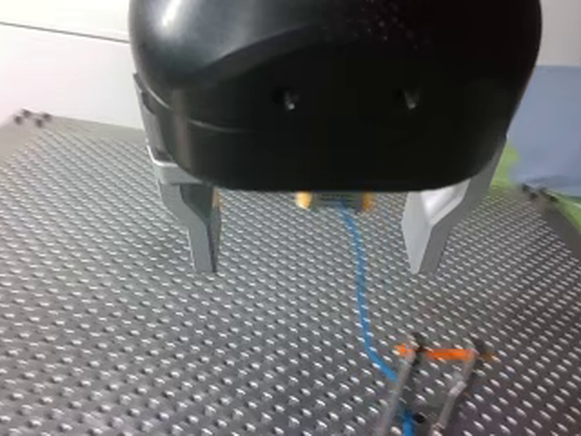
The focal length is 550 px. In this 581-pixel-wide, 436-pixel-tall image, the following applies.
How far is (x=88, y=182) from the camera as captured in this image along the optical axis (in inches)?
26.20

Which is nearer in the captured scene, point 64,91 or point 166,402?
point 166,402

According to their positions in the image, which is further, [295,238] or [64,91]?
[64,91]

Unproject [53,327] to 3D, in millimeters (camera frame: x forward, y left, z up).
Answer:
(434, 190, -88)

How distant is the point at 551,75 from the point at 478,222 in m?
0.65

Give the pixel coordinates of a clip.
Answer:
(431, 358)

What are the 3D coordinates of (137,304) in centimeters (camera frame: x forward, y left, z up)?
(47.7, 13.4, -7.6)

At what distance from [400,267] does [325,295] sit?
112mm

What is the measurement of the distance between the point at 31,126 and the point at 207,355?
53.0 centimetres

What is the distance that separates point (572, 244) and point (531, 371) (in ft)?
1.00

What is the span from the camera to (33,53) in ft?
4.11

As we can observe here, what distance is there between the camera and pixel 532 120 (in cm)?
106.5

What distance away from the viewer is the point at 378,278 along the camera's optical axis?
22.72 inches

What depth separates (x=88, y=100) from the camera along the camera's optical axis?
1.31 m

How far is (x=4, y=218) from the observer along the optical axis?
0.56m

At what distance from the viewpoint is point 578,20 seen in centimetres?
130.6

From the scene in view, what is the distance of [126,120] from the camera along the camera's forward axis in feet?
4.37

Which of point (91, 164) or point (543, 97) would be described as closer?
point (91, 164)
